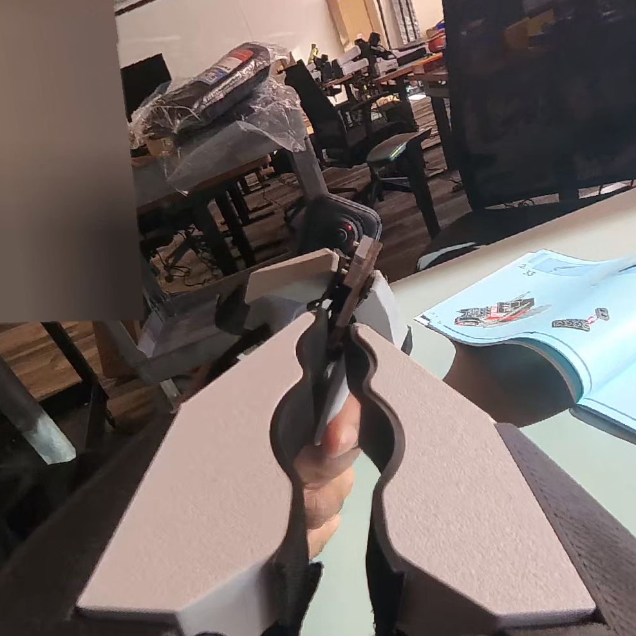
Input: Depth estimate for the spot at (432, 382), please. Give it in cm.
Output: The depth is 10.6 centimeters.
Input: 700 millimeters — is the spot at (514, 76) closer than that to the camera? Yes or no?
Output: No.
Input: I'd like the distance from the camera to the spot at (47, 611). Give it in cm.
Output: 6.2 centimeters, roughly.
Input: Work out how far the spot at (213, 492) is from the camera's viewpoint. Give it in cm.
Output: About 7.9 centimeters.
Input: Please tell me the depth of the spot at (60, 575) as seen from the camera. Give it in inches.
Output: Its depth is about 2.6 inches.
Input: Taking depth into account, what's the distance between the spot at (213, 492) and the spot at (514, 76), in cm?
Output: I get 140.9 centimeters.
